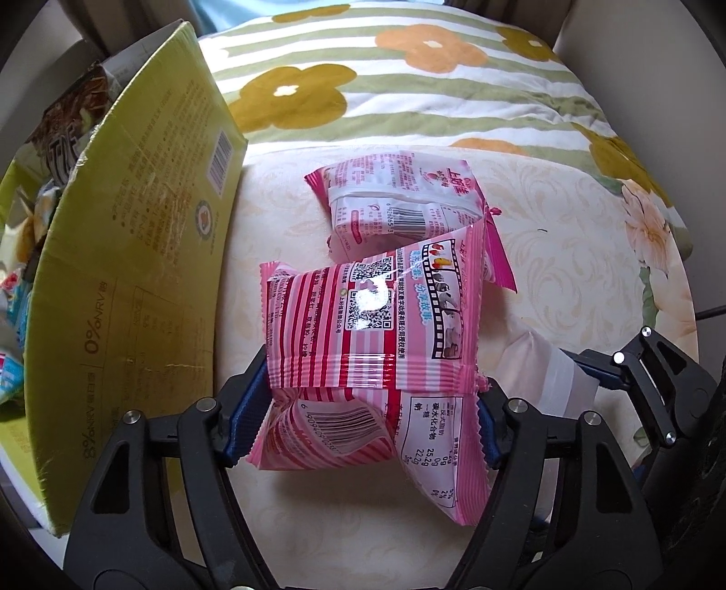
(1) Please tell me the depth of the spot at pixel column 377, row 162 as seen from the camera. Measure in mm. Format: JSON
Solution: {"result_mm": 156}
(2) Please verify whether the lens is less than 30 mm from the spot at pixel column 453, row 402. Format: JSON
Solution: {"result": false}
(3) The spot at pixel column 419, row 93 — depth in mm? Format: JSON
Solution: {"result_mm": 471}
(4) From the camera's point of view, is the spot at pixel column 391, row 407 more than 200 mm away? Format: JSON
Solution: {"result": false}
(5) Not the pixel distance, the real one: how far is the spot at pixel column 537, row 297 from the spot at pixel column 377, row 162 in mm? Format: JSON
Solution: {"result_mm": 129}
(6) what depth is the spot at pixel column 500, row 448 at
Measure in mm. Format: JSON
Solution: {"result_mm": 60}
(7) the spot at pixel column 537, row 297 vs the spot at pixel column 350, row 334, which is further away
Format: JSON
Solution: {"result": "spot at pixel column 537, row 297"}
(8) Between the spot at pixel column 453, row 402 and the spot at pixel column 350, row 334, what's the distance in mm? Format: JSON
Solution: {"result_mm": 38}
